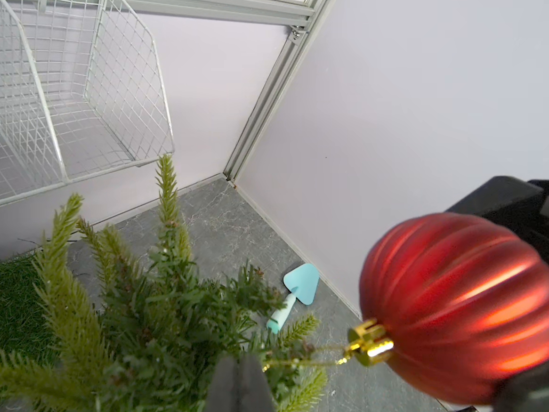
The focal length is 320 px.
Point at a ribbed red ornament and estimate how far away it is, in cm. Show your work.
Pixel: (460, 290)
Edge pixels: (392, 352), (533, 248)
Apparent size = √((533 − 392)² + (352 − 248)²) = 175 px
True size ≈ 4.8 cm
Distance from the camera = focal length × true size / apparent size = 320 × 4.8 / 175 = 8.8 cm
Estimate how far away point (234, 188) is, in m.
0.834
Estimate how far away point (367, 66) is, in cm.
59.3
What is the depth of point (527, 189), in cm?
13.6
